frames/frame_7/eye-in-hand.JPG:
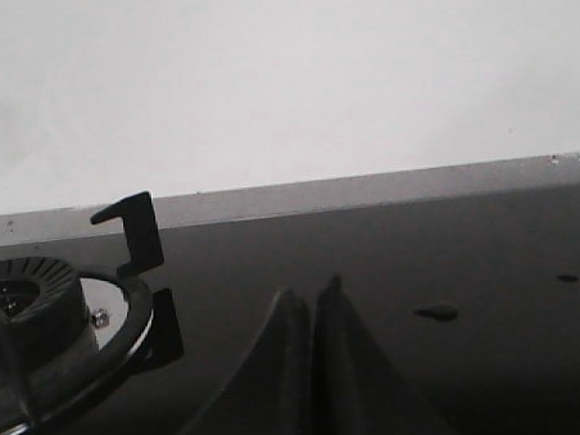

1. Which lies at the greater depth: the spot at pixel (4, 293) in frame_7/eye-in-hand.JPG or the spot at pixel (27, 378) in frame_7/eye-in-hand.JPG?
Of the spot at pixel (4, 293) in frame_7/eye-in-hand.JPG and the spot at pixel (27, 378) in frame_7/eye-in-hand.JPG, the one sitting further away is the spot at pixel (4, 293) in frame_7/eye-in-hand.JPG.
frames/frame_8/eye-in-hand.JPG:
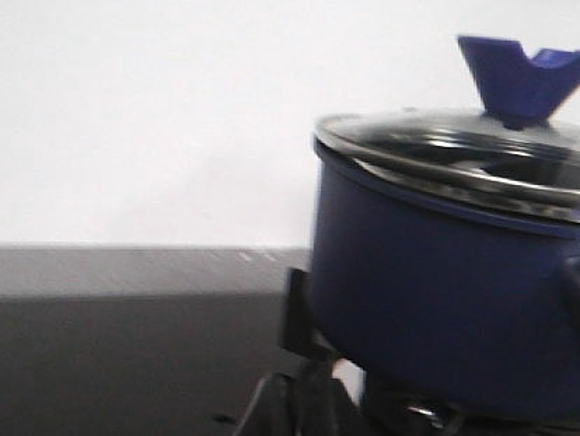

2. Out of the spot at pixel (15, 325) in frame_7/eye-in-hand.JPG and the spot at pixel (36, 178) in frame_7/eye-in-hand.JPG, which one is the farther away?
Between the spot at pixel (15, 325) in frame_7/eye-in-hand.JPG and the spot at pixel (36, 178) in frame_7/eye-in-hand.JPG, the greater distance from the camera belongs to the spot at pixel (36, 178) in frame_7/eye-in-hand.JPG.
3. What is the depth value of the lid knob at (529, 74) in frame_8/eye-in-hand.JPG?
From the lens, the lid knob at (529, 74) in frame_8/eye-in-hand.JPG is about 0.279 meters away.
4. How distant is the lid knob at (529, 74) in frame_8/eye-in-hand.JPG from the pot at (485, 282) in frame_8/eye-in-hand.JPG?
As the crow flies, the pot at (485, 282) in frame_8/eye-in-hand.JPG to the lid knob at (529, 74) in frame_8/eye-in-hand.JPG is 0.091 meters.
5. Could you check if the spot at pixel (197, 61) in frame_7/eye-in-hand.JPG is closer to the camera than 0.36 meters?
No.
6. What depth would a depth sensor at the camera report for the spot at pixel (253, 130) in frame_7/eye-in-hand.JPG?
Seen from the camera, the spot at pixel (253, 130) in frame_7/eye-in-hand.JPG lies at a depth of 0.577 meters.
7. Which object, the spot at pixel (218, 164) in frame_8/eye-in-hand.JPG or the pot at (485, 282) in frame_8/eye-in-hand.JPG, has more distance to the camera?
Between the spot at pixel (218, 164) in frame_8/eye-in-hand.JPG and the pot at (485, 282) in frame_8/eye-in-hand.JPG, the object deeper in the scene is the spot at pixel (218, 164) in frame_8/eye-in-hand.JPG.
